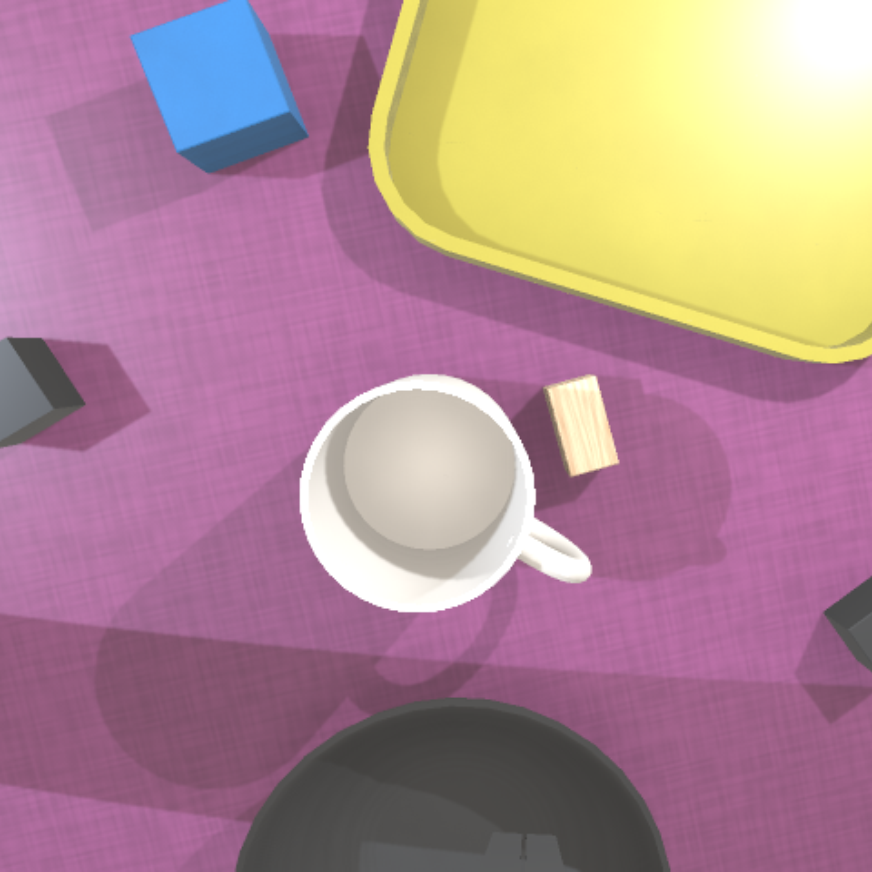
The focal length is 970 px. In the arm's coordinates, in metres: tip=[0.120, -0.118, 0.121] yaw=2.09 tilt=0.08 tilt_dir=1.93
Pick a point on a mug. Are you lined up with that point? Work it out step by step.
Mug: pixel (426, 498)
Going straight down, the gripper lands at: (495, 582)
Gap right in the image ≈ -0.031 m
Gap up in the image ≈ 0.016 m
Image right, in the arm's axes = (cos(yaw), sin(yaw)) = (cos(2.09), sin(2.09)) = (-0.496, 0.868)
Image up, in the arm's axes = (-sin(yaw), cos(yaw)) = (-0.868, -0.496)
Move = gap right × image right + gap up × image up = -0.031 × (-0.496, 0.868) + 0.016 × (-0.868, -0.496) = (0.001, -0.035) m
New position = tip + move = (0.120, -0.118) + (0.001, -0.035) = (0.121, -0.153) m
Distance to move = √(0.001² + (-0.035)²) = 0.035 m
Lined up (within 0.02 m)? 0.035 ≥ 0.02, so no
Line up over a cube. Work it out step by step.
Cube: pixel (220, 86)
Going straight down, the gripper lands at: (495, 582)
Gap right in the image ≈ -0.118 m
Gap up in the image ≈ 0.188 m
Image right, in the arm's axes = (cos(yaw), sin(yaw)) = (cos(2.09), sin(2.09)) = (-0.496, 0.868)
Image up, in the arm's axes = (-sin(yaw), cos(yaw)) = (-0.868, -0.496)
Move = gap right × image right + gap up × image up = -0.118 × (-0.496, 0.868) + 0.188 × (-0.868, -0.496) = (-0.105, -0.196) m
New position = tip + move = (0.120, -0.118) + (-0.105, -0.196) = (0.015, -0.314) m
Distance to move = √((-0.105)² + (-0.196)²) = 0.222 m
Lined up before the move (within 0.02 m)? 0.222 ≥ 0.02, so no
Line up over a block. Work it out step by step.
Block: pixel (580, 426)
Going straight down, the gripper lands at: (495, 582)
Gap right in the image ≈ 0.038 m
Gap up in the image ≈ 0.055 m
Image right, in the arm's axes = (cos(yaw), sin(yaw)) = (cos(2.09), sin(2.09)) = (-0.496, 0.868)
Image up, in the arm's axes = (-sin(yaw), cos(yaw)) = (-0.868, -0.496)
Move = gap right × image right + gap up × image up = 0.038 × (-0.496, 0.868) + 0.055 × (-0.868, -0.496) = (-0.067, 0.006) m
New position = tip + move = (0.120, -0.118) + (-0.067, 0.006) = (0.053, -0.112) m
Distance to move = √((-0.067)² + 0.006²) = 0.067 m
Lined up before the move (within 0.02 m)? 0.067 ≥ 0.02, so no
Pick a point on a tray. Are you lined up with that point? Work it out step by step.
Tray: pixel (694, 153)
Going straight down, the gripper lands at: (495, 582)
Gap right in the image ≈ 0.088 m
Gap up in the image ≈ 0.184 m
Image right, in the arm's axes = (cos(yaw), sin(yaw)) = (cos(2.09), sin(2.09)) = (-0.496, 0.868)
Image up, in the arm's axes = (-sin(yaw), cos(yaw)) = (-0.868, -0.496)
Move = gap right × image right + gap up × image up = 0.088 × (-0.496, 0.868) + 0.184 × (-0.868, -0.496) = (-0.203, -0.015) m
New position = tip + move = (0.120, -0.118) + (-0.203, -0.015) = (-0.083, -0.133) m
Distance to move = √((-0.203)² + (-0.015)²) = 0.204 m
Lined up (within 0.02 m)? 0.204 ≥ 0.02, so no
